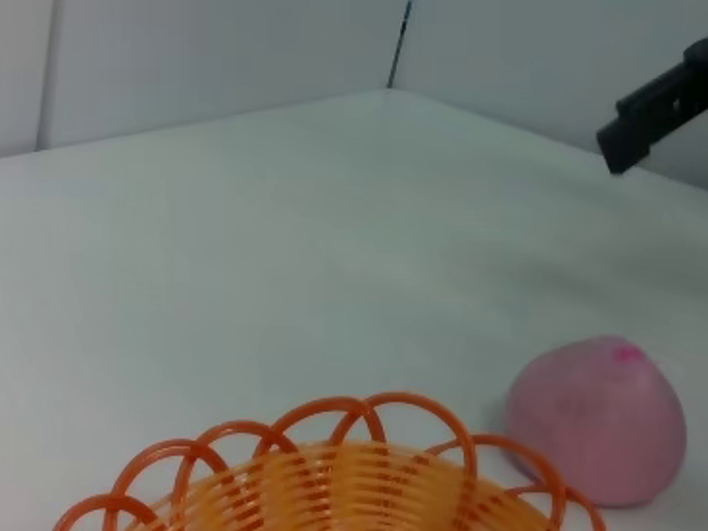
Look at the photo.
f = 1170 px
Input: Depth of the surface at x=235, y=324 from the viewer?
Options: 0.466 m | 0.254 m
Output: 0.466 m
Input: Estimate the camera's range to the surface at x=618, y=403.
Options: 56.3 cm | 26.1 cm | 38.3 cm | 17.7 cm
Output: 38.3 cm
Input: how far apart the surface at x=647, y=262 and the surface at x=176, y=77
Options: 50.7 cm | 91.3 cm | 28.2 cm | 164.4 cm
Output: 28.2 cm
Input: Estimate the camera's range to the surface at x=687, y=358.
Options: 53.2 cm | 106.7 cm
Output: 53.2 cm
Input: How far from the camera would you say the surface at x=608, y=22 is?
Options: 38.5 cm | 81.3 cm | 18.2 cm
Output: 81.3 cm
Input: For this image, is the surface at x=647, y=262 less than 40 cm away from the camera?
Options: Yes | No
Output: No
